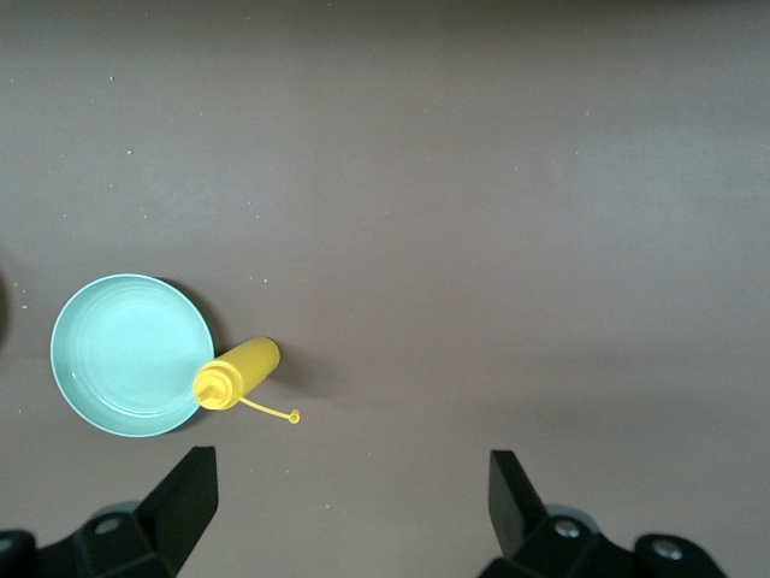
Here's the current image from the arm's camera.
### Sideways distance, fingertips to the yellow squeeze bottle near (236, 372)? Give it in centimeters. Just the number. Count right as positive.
-12.7

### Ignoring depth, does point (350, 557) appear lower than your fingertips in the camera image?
yes

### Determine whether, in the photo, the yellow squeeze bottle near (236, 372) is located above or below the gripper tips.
above

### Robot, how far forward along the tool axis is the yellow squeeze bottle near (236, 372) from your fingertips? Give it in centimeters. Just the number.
26.5

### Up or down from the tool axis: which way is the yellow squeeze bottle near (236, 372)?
down

